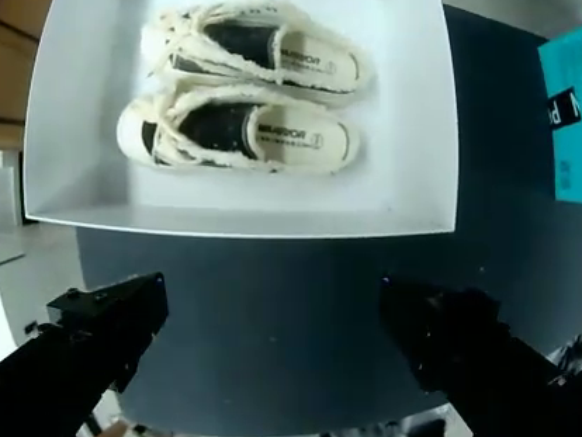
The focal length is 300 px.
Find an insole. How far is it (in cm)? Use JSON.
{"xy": [298, 138], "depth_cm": 31.4}
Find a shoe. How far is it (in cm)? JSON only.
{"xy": [229, 128], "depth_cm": 26.5}
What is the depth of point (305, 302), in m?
0.349
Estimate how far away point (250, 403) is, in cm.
35.1
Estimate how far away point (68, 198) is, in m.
0.264
